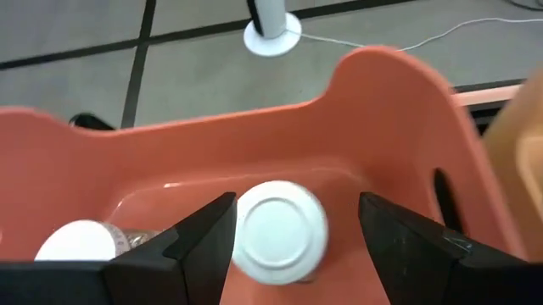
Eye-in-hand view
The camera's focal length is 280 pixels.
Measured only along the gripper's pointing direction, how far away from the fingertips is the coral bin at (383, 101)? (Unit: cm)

Roughly 5.7 cm

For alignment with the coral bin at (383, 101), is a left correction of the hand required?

No

